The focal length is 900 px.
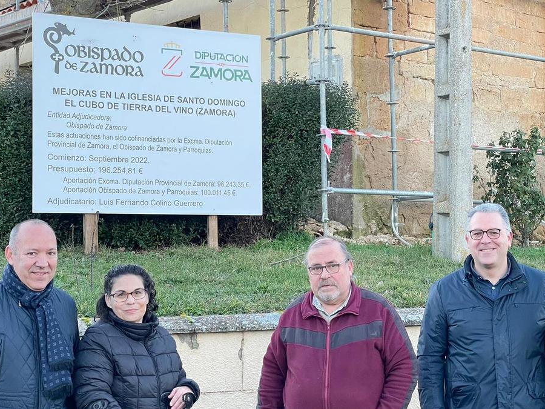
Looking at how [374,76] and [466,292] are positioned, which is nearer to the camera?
[466,292]

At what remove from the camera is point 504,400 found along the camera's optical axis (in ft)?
12.7

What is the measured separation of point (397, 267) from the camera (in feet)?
28.3

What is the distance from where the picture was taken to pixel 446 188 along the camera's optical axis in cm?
943

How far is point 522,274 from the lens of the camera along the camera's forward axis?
4.04m

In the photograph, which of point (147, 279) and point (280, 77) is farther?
point (280, 77)

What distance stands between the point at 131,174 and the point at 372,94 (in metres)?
4.07

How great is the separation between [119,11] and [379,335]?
963 cm

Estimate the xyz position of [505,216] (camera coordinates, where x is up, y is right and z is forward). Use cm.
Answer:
(-5, 107, 410)

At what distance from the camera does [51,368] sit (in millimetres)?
3837

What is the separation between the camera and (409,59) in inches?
492

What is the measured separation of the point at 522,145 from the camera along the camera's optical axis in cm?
1102

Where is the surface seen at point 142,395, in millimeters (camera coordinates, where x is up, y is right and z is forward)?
(-841, -572, 3996)

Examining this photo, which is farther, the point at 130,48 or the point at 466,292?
the point at 130,48

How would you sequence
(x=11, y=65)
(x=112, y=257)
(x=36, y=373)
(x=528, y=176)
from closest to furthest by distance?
(x=36, y=373)
(x=112, y=257)
(x=528, y=176)
(x=11, y=65)

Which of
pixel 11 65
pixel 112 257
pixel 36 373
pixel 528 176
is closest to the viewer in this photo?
pixel 36 373

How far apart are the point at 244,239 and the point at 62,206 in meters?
2.22

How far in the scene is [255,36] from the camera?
10233mm

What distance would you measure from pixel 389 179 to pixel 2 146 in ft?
17.4

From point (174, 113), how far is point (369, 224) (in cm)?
364

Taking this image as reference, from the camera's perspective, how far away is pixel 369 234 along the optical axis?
12.1 metres

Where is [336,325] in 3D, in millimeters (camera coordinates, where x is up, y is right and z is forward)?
(-538, 284, 3996)

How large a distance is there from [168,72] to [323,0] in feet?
7.03
